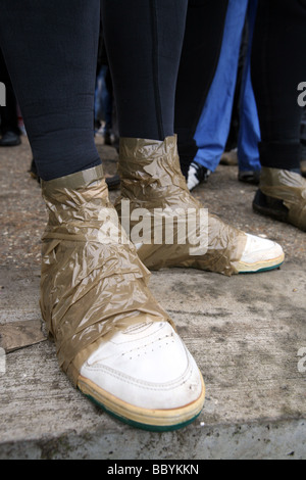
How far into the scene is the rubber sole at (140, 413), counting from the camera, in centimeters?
43.6
